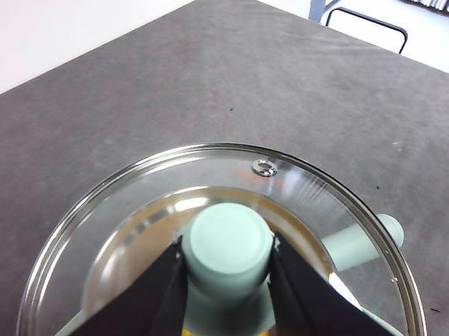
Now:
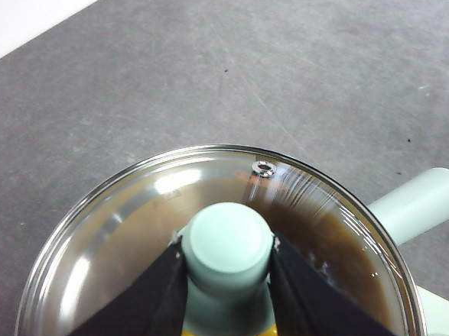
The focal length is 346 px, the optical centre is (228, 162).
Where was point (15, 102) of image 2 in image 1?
[49, 117]
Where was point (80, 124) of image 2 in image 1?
[103, 143]
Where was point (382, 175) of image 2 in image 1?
hidden
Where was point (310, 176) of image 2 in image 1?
moved
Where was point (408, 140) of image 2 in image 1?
[377, 187]
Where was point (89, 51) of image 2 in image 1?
[116, 79]
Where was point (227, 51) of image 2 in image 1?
[234, 92]
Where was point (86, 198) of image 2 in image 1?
moved
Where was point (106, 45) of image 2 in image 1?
[131, 75]
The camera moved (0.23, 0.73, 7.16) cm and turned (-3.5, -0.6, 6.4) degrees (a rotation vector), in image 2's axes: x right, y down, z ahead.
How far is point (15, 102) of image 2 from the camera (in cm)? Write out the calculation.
In image 1: (49, 117)
Lens distortion: small
Corrected for the turn = (49, 117) rotated by (3.5, 0.6, -6.4) degrees = (47, 116)
Parallax in x = 47 - 15 = 32 px
Pixels from centre = 47 - 228 = -181 px
Depth = (focal length * move right - pixels from centre * move ahead) / parallax = (346 * 0.23 - (-181) * 7.16) / 32 = (79.58 - (-1295.96)) / 32 = 1375.54 / 32 = 43.0 cm
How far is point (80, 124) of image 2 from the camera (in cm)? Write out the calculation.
In image 1: (103, 143)
Lens distortion: small
Corrected for the turn = (103, 143) rotated by (3.5, 0.6, -6.4) degrees = (104, 136)
Parallax in x = 104 - 80 = 24 px
Pixels from centre = 104 - 228 = -124 px
Depth = (focal length * move right - pixels from centre * move ahead) / parallax = (346 * 0.23 - (-124) * 7.16) / 24 = (79.58 - (-887.84)) / 24 = 967.42 / 24 = 40.3 cm
